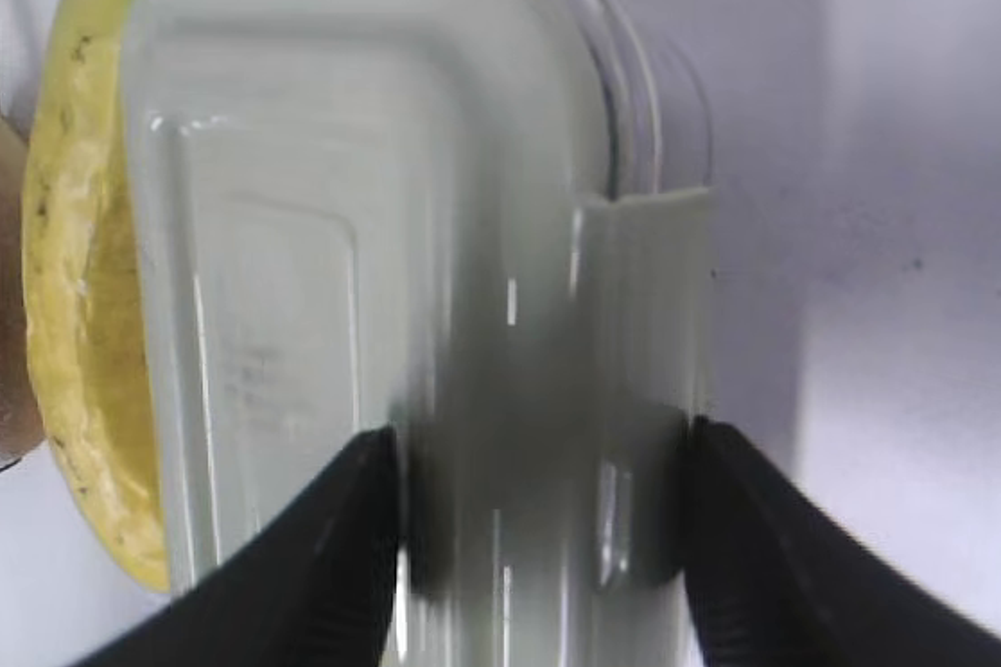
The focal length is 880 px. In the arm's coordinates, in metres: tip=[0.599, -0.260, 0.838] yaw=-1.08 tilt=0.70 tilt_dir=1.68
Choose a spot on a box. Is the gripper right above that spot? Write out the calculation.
Box: pixel (330, 264)
Where the gripper would land: (539, 486)
Offset right in the image ≈ -0.021 m
Offset up in the image ≈ 0.031 m
Image right, in the arm's axes = (cos(yaw), sin(yaw)) = (cos(-1.08), sin(-1.08)) = (0.471, -0.882)
Image up, in the arm's axes = (-sin(yaw), cos(yaw)) = (0.882, 0.471)
Move = offset right × image right + offset up × image up = -0.021 × (0.471, -0.882) + 0.031 × (0.882, 0.471) = (0.017, 0.033) m
New position = tip + move = (0.599, -0.260) + (0.017, 0.033) = (0.616, -0.227) m
Length of the move = √(0.017² + 0.033²) = 0.037 m
Lined up (within 0.02 m)? 0.037 ≥ 0.02, so no
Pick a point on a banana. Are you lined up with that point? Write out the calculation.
Banana: pixel (78, 318)
Where the gripper would land: (539, 486)
Offset right in the image ≈ -0.164 m
Offset up in the image ≈ 0.001 m
Image right, in the arm's axes = (cos(yaw), sin(yaw)) = (cos(-1.08), sin(-1.08)) = (0.471, -0.882)
Image up, in the arm's axes = (-sin(yaw), cos(yaw)) = (0.882, 0.471)
Move = offset right × image right + offset up × image up = -0.164 × (0.471, -0.882) + 0.001 × (0.882, 0.471) = (-0.076, 0.145) m
New position = tip + move = (0.599, -0.260) + (-0.076, 0.145) = (0.523, -0.115) m
Length of the move = √((-0.076)² + 0.145²) = 0.164 m
Lined up (within 0.02 m)? 0.164 ≥ 0.02, so no
